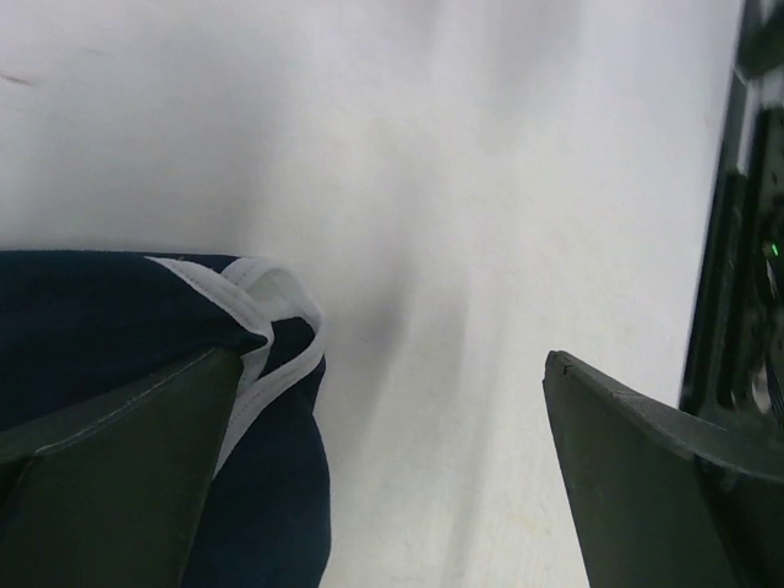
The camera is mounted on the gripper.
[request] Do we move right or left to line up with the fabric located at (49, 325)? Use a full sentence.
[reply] In this image, the fabric located at (49, 325) sits on the gripper's left.
